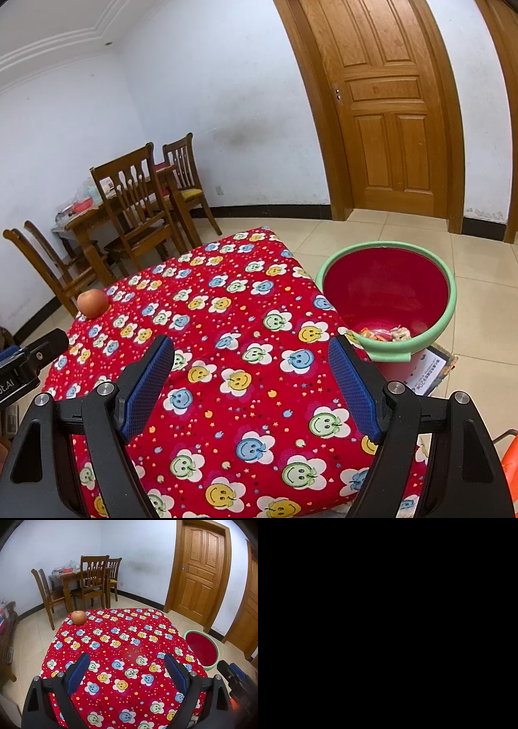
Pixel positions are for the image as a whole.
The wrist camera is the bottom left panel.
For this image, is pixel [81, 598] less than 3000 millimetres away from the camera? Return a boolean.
True
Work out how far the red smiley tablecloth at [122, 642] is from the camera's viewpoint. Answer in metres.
0.352 metres
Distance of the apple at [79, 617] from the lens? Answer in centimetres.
39.6 centimetres
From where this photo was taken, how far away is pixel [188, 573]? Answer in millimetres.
1349 millimetres
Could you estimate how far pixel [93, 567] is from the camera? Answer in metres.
1.015 metres
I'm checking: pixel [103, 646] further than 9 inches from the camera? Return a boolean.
True
